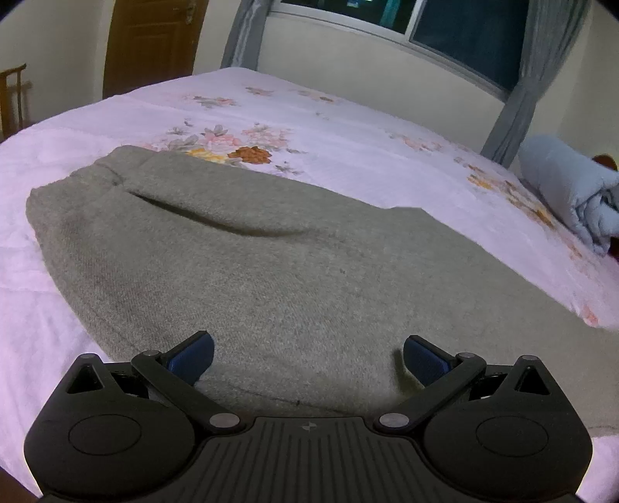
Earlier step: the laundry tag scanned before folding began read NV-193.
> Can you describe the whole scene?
A grey piece of fabric, possibly a garment, lies spread out on a bed with a pale pink floral cover, with a black gripper with blue pads in front of it. Behind the bed are a brown door and a window with grey curtains. A bundled light blue quilt sits on the right side of the bed.
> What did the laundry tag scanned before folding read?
NV-193
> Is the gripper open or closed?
It is open.
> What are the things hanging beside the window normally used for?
Blocking light and giving privacy.
> Estimate the distance between the camera and the spot at x=520, y=271. Measure in millimetres. A rough figure will do.
roughly 332 mm
> I'd like the distance from the camera to the grey pants at x=271, y=271. Measure in millimetres. A rough figure will do.
roughly 191 mm
